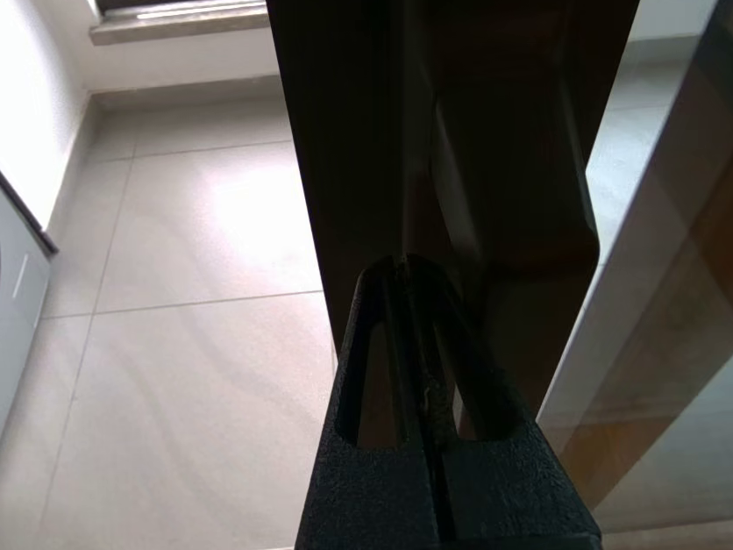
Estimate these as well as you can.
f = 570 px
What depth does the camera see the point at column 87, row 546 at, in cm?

~108.7 cm.

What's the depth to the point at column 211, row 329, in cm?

~138.6 cm.

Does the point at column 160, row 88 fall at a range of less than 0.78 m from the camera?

No.

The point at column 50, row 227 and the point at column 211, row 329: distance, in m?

~0.562 m.

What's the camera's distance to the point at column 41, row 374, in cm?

~131.5 cm.

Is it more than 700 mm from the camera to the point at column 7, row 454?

Yes.

